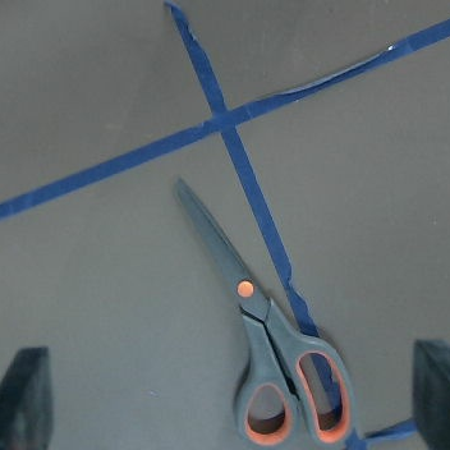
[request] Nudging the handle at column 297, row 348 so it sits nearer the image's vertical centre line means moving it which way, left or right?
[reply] Left
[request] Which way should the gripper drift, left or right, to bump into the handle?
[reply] Right
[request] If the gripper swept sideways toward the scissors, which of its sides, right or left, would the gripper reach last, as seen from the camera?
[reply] Right
